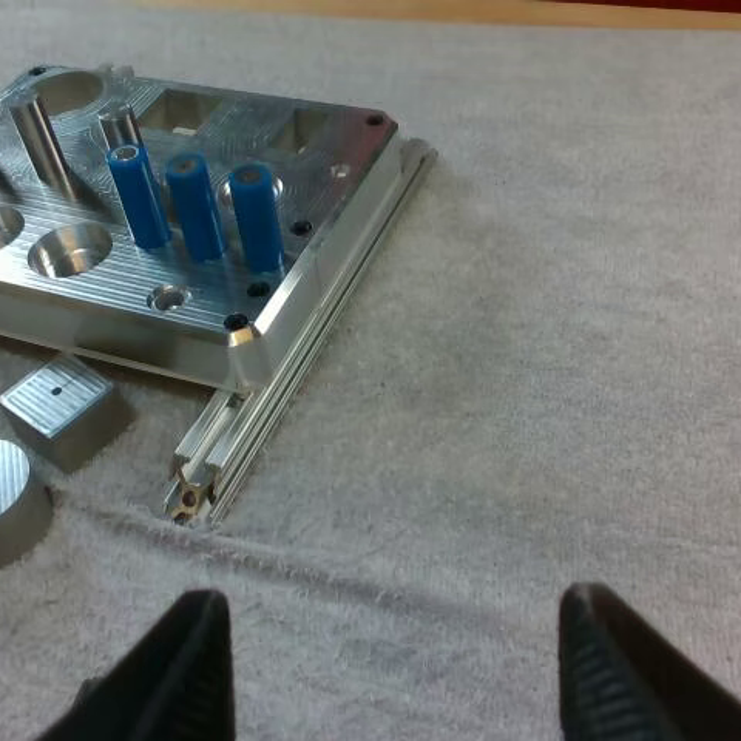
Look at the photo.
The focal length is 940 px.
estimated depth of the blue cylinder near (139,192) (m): 0.426
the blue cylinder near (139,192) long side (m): 0.049
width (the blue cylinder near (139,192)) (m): 0.017
